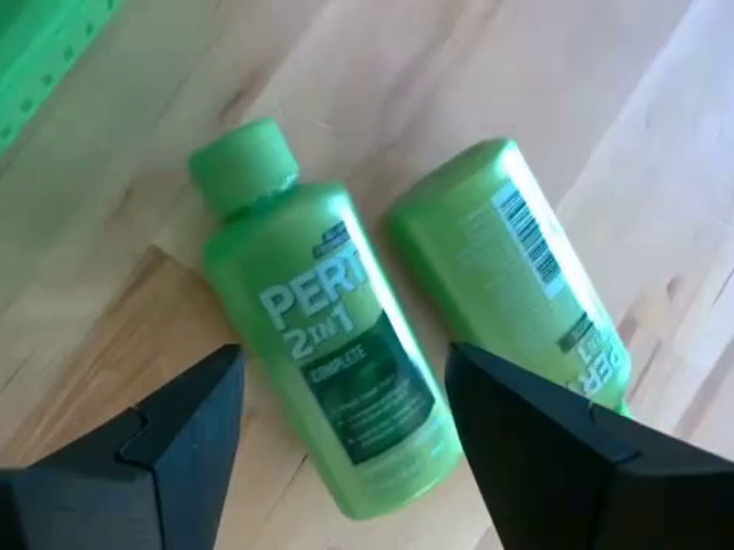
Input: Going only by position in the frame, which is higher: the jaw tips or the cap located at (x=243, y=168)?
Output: The cap located at (x=243, y=168).
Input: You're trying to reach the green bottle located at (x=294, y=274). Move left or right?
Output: Left.
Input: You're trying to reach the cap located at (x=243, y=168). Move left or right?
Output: Left.
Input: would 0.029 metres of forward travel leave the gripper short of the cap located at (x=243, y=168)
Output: No.
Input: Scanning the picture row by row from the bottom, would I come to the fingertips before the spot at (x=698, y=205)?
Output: Yes.
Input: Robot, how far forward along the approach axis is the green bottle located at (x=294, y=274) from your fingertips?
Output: 5 millimetres.
